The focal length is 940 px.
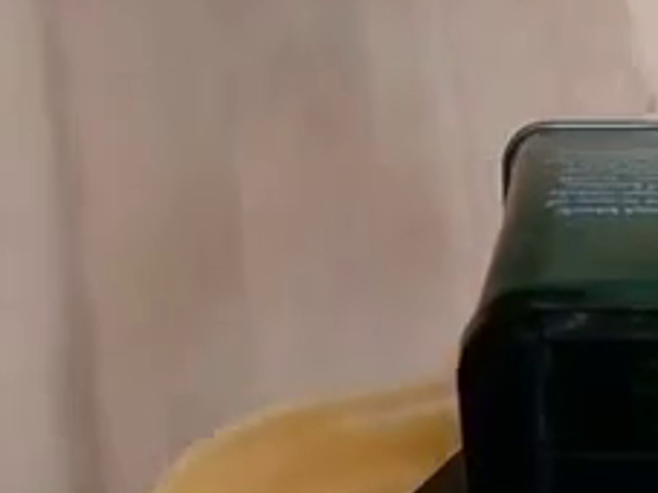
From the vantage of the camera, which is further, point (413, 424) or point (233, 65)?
point (233, 65)

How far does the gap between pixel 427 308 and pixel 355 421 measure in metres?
0.07

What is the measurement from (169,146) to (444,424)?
131mm

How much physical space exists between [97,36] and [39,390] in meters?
0.11

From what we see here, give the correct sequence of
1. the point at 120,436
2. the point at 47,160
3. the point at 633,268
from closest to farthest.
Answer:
the point at 633,268 → the point at 120,436 → the point at 47,160

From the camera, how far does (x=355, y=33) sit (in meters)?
0.33

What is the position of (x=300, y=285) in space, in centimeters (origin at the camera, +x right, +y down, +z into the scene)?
(-0.7, 1.2, 30.1)

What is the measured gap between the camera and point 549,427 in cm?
6.6

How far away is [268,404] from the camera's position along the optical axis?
29.2 centimetres

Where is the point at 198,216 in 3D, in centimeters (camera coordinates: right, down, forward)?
(-3.8, -0.9, 30.9)

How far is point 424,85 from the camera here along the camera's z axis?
319 mm

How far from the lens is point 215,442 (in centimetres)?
21.2

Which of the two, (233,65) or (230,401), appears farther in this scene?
(233,65)

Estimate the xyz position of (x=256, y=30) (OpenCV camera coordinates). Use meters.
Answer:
(-0.021, -0.070, 0.326)

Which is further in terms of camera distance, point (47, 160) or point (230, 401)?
point (47, 160)

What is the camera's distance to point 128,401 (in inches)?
11.55

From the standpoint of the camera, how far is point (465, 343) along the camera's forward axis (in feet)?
0.23

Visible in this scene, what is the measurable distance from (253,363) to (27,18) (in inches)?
5.19

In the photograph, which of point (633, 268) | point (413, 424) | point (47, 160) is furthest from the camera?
point (47, 160)

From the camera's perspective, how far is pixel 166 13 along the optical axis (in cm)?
32.9

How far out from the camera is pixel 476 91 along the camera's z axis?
12.51 inches

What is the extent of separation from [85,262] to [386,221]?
0.09 meters

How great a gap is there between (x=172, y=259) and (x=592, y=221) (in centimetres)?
23.1
